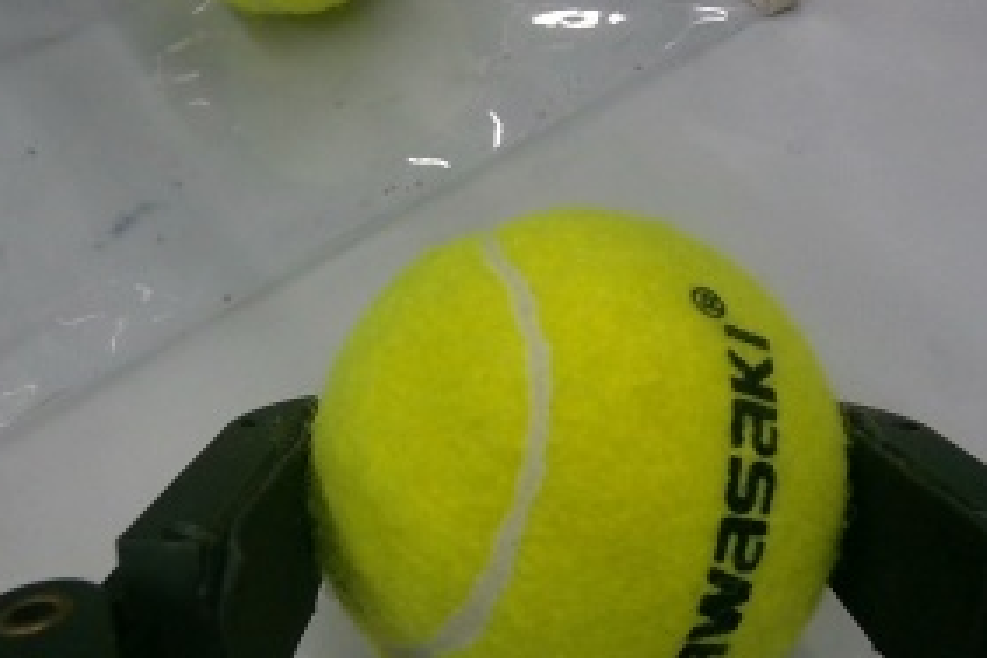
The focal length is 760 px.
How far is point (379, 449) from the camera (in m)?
0.074
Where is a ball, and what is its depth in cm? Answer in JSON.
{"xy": [582, 442], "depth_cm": 6.7}
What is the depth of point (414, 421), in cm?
7.2
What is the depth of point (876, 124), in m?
0.165
